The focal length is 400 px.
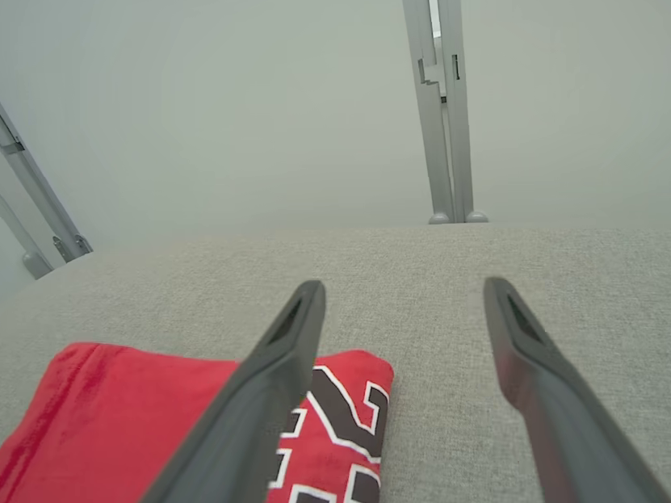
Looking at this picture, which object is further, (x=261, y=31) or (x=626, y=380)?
(x=261, y=31)

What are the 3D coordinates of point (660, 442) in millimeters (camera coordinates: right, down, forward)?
(154, 91, 166)

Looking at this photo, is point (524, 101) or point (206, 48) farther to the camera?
point (206, 48)

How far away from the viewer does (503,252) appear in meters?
0.338

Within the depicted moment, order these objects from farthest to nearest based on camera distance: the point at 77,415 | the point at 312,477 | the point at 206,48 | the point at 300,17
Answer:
the point at 206,48 > the point at 300,17 > the point at 77,415 > the point at 312,477

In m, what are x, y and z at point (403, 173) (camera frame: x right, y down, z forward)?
(0.124, -0.141, 0.717)

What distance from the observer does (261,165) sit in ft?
2.715

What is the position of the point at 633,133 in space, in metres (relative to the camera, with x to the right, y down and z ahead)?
(0.439, -0.176, 0.535)

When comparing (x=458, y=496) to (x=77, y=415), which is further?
(x=77, y=415)

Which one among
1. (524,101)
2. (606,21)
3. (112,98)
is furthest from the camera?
(112,98)

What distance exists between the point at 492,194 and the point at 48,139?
1.031m

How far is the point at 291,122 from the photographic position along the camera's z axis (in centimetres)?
75.1

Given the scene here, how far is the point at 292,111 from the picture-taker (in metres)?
0.739

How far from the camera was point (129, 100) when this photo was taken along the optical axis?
34.25 inches

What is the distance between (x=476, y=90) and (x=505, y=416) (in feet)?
1.761

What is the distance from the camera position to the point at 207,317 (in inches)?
14.18

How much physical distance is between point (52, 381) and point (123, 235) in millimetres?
926

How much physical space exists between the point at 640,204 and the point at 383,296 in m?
0.529

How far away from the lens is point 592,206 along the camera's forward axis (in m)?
0.611

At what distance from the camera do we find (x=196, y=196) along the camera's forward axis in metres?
0.938

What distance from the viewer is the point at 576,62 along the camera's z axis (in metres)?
0.523

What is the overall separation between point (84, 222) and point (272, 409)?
1253 millimetres

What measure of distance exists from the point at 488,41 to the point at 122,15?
2.153ft
